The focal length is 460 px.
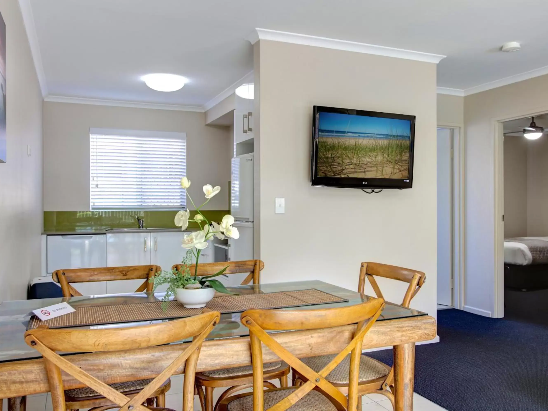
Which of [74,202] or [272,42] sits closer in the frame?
[272,42]

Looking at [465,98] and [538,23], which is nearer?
[538,23]

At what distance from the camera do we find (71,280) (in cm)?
234

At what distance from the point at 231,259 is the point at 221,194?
236cm

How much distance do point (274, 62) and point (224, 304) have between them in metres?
2.07

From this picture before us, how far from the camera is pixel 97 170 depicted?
5.72 m

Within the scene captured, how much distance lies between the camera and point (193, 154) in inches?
243

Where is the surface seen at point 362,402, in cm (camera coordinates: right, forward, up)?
(53, 280, -118)

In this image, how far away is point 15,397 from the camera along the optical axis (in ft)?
5.79

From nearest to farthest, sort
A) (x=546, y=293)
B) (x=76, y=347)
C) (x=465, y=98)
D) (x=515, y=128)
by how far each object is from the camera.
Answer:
(x=76, y=347), (x=465, y=98), (x=546, y=293), (x=515, y=128)

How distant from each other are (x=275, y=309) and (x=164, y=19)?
225 cm

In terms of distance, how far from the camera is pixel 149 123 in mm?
5926

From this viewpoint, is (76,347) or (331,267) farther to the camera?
(331,267)

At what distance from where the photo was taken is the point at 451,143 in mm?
5204

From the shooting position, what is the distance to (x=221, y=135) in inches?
248

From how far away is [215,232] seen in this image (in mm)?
1917

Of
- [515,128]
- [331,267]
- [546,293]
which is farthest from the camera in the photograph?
[515,128]

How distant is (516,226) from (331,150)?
6324 millimetres

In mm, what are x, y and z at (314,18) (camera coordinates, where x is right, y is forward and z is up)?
(277, 3157, 1267)

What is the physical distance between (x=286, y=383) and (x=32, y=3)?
2770 millimetres

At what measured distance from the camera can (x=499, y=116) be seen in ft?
15.6

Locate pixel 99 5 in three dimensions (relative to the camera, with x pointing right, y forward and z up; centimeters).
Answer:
(-111, 295, 127)

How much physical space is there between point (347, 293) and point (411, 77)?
2375 millimetres
